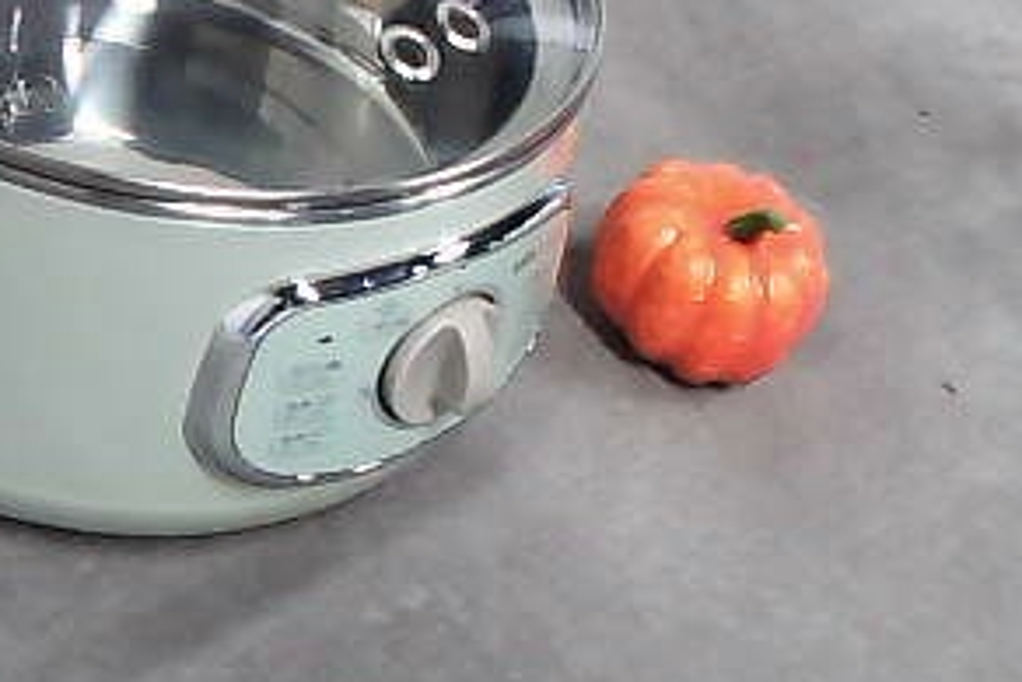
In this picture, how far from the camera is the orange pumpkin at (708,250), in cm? 53.8
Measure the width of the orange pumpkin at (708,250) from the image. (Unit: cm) 7.9
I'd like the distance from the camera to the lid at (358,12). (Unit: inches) 20.6
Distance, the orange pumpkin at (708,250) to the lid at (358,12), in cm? 14.1
